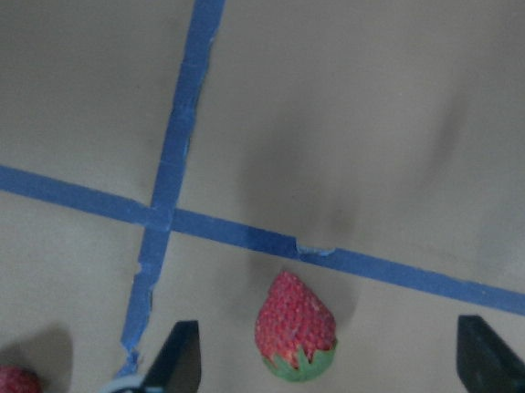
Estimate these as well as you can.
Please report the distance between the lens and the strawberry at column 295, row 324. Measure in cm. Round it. 15
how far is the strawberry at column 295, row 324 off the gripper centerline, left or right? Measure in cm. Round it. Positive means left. 1
